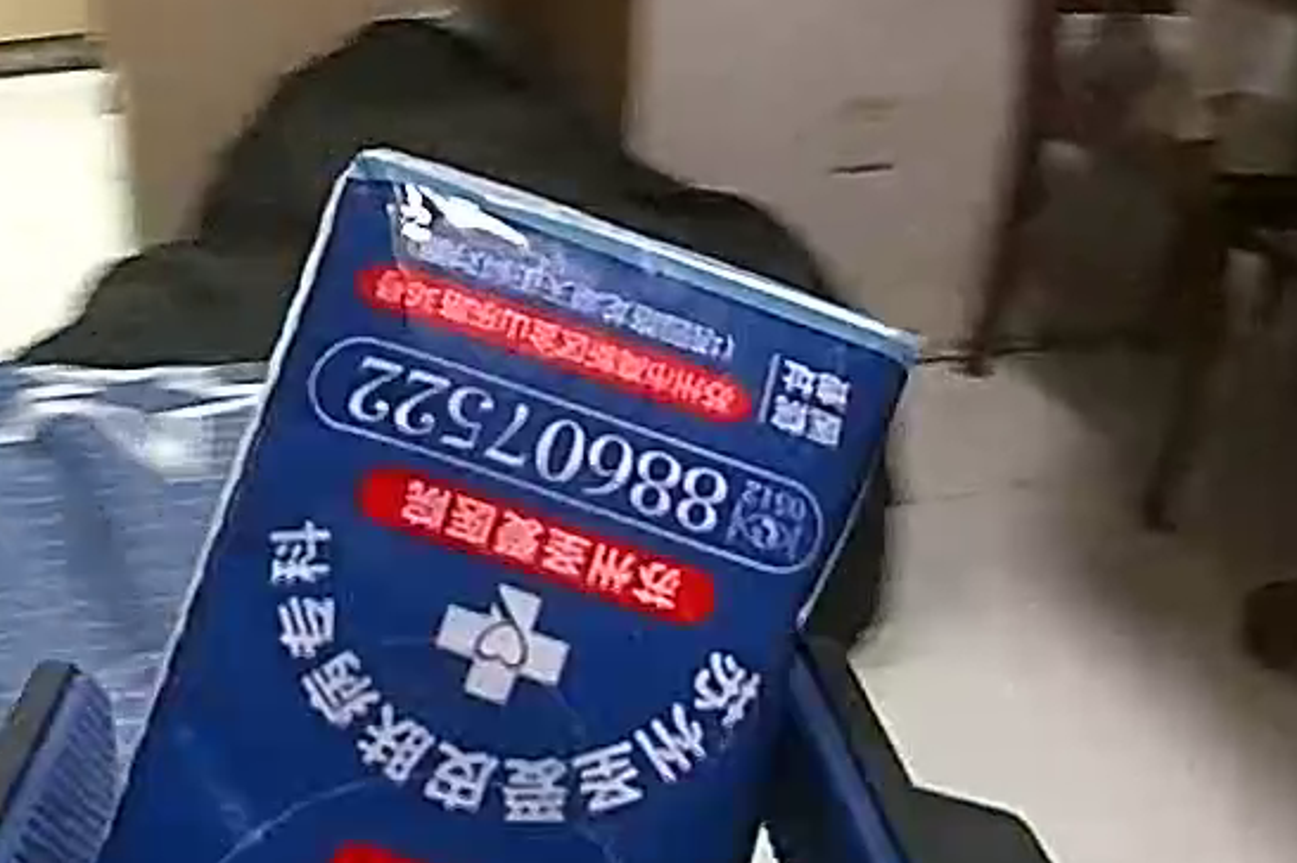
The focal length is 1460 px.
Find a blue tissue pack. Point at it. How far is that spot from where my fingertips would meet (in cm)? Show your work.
Where the fingertips would meet: pixel (455, 746), depth ≈ 12.9 cm
Blue tissue pack: pixel (449, 766), depth ≈ 10.3 cm
Ahead = object depth - fingertip depth = 10.3 - 12.9 = -2.6 cm
Right of the fingertips ≈ -0.1 cm
Down from the fingertips ≈ -0.6 cm
Straight-line distance = √(ahead² + right² + down²) = √((-2.6)² + (-0.1)² + (-0.6)²) = 2.7 cm
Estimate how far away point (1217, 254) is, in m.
1.415
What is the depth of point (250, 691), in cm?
10.5
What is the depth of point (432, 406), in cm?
11.1
